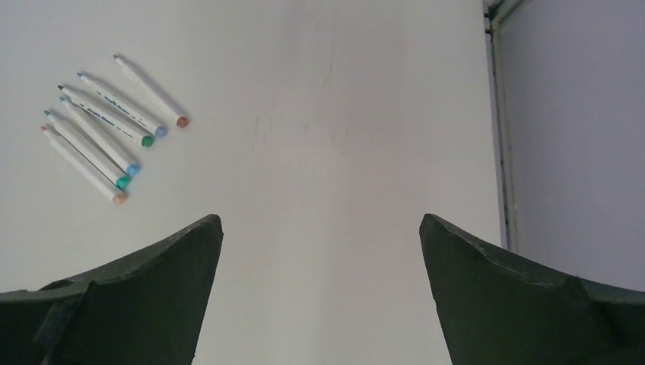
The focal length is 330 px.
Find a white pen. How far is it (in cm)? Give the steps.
Position in the image: (106, 93)
Edge pixels: (77, 73), (164, 135)
Span in the image = sqrt((164 - 77)^2 + (135 - 73)^2) = 107 px
Actual span: about 11.6 cm
Distance from the camera = focal length * actual span / span in the image = 330 * 11.6 / 107 = 35.8 cm
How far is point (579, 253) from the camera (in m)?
0.361
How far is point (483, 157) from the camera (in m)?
0.416
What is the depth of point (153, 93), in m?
0.351
